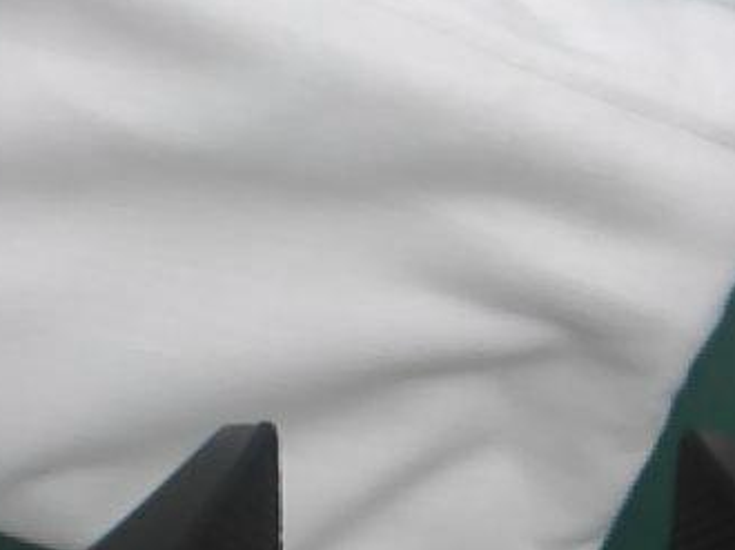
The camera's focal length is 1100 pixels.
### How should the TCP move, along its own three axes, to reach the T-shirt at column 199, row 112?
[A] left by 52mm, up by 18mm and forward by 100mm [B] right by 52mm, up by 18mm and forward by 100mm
A

